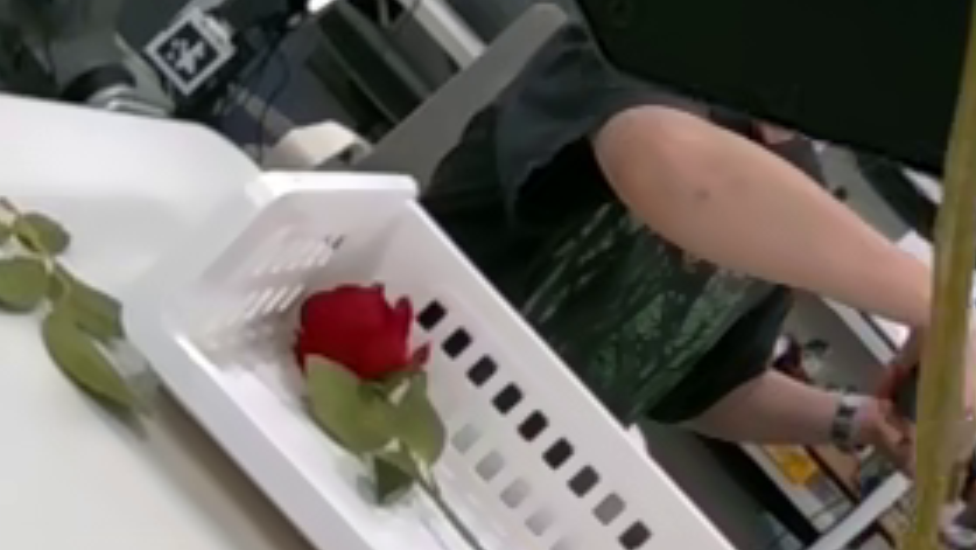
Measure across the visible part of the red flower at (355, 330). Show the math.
True size ≈ 6.6 cm
Endpoints: (298, 321), (409, 340)
Size in the image = sqrt((409 - 298)^2 + (340 - 321)^2) = 113 px
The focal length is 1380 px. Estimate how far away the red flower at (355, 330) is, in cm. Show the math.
Distance from the camera = focal length * true size / size in the image = 1380 * 6.6 / 113 = 80.6 cm
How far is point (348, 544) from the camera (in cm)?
65.9
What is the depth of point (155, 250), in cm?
81.9
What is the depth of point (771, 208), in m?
1.027
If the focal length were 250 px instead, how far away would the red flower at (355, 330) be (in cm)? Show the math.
Distance from the camera = focal length * true size / size in the image = 250 * 6.6 / 113 = 14.6 cm
